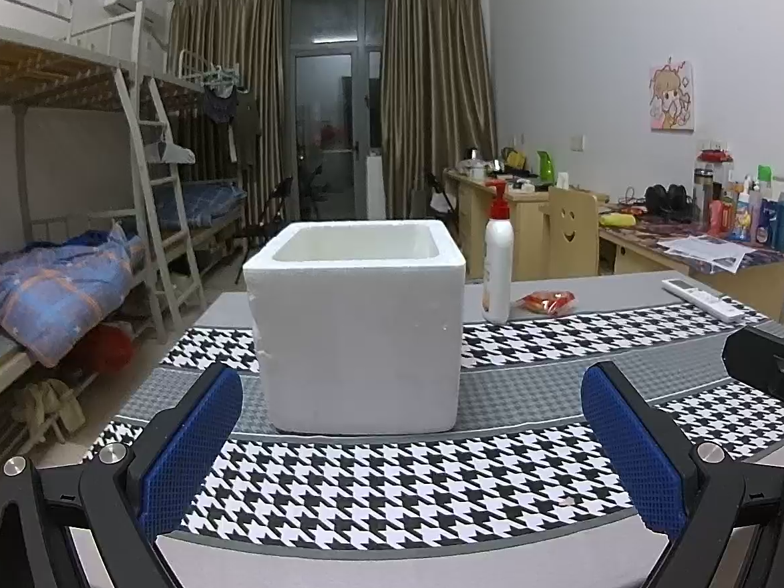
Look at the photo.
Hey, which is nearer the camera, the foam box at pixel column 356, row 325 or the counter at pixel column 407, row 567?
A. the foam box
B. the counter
B
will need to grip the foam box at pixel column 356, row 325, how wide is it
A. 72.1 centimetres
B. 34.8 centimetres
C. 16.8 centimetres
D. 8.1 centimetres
C
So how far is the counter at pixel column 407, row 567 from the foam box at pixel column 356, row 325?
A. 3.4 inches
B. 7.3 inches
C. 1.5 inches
B
